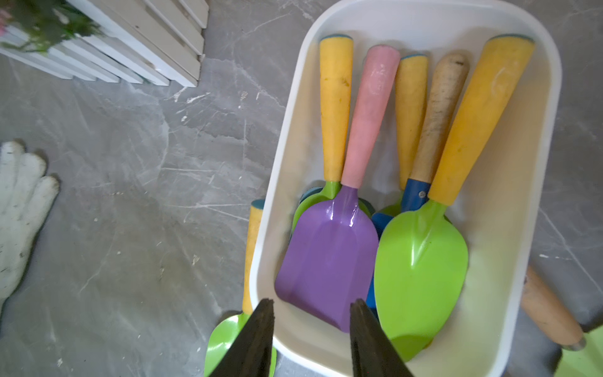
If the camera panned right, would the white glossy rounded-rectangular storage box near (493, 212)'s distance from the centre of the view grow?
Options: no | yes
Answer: no
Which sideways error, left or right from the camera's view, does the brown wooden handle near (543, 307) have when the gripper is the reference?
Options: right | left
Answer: right
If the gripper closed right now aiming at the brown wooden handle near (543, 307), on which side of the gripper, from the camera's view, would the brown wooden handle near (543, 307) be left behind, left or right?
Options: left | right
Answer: right
